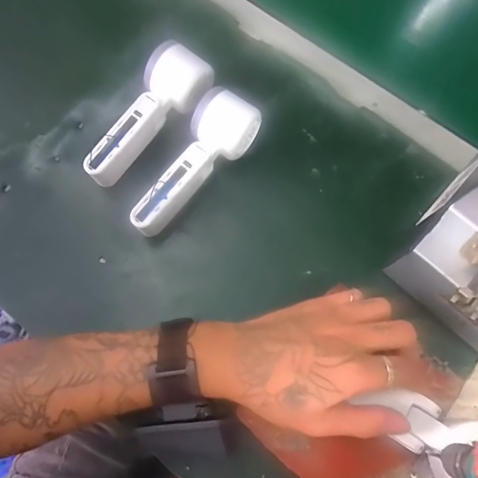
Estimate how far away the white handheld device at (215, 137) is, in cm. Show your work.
Opposite edges: (239, 96), (151, 236)
True size ≈ 16.4 cm
Size in the image = √((239 − 151)² + (236 − 96)²) = 165 px
Focal length ≈ 400 px
Distance = focal length × true size ÷ size in the image = 400 × 16.4 ÷ 165 = 39.8 cm
